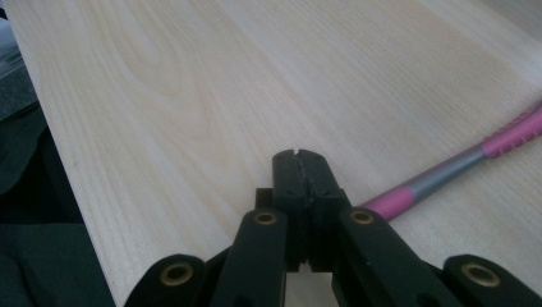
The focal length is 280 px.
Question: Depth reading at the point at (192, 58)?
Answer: Approximately 14.6 cm.

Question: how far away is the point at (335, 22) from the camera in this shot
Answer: It's about 14.4 cm away.

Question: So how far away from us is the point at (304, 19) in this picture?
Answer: I'd estimate 14.7 cm.

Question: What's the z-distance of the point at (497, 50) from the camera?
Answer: Its depth is about 12.8 cm.

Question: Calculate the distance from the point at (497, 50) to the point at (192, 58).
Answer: Estimated: 14.8 cm.

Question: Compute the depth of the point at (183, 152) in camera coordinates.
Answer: It's roughly 12.7 cm from the lens.

